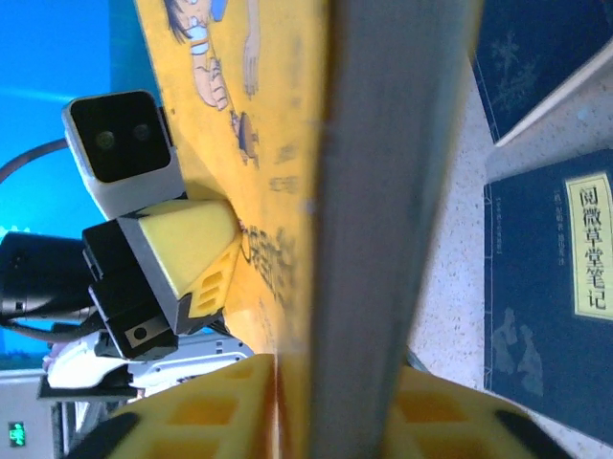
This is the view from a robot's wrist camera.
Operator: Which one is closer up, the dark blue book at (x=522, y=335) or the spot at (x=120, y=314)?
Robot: the spot at (x=120, y=314)
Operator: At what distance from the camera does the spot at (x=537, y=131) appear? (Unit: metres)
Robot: about 0.301 m
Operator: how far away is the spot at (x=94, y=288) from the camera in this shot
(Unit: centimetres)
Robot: about 17.4 cm
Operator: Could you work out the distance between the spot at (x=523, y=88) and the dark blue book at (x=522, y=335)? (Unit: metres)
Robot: about 0.200 m
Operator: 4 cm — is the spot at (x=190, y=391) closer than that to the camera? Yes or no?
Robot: no
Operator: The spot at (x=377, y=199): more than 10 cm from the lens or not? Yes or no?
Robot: no
